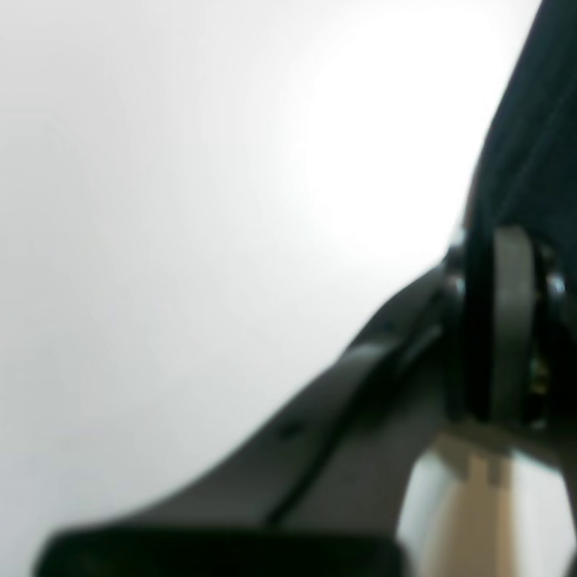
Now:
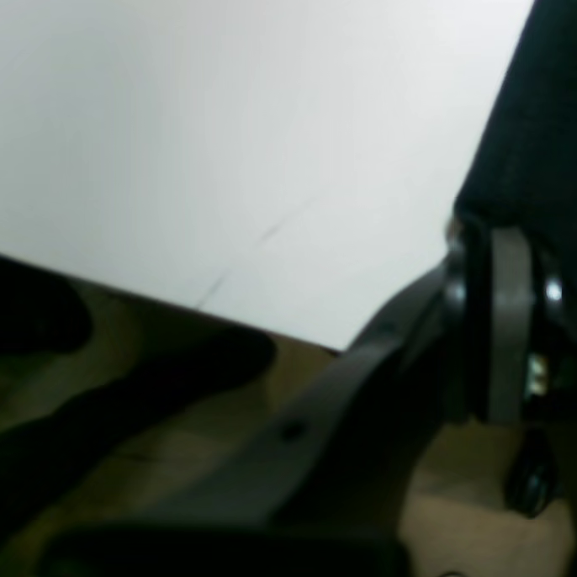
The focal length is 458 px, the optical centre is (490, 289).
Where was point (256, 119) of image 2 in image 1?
out of view
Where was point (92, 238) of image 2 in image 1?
out of view
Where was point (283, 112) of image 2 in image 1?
out of view
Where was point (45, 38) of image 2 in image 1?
out of view
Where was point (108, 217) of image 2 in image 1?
out of view
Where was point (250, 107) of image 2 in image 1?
out of view
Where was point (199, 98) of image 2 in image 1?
out of view
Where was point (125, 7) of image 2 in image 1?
out of view
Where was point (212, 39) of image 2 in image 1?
out of view
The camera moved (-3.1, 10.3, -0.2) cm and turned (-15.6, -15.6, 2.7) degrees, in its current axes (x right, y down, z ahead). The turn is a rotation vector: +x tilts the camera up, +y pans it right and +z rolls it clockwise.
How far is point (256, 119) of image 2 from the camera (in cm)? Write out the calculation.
Same point in image 1: out of view, so can't triangulate
Depth by eye: about 12.6 cm
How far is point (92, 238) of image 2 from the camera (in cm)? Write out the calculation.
Same point in image 1: out of view, so can't triangulate
Depth by eye: about 13.2 cm
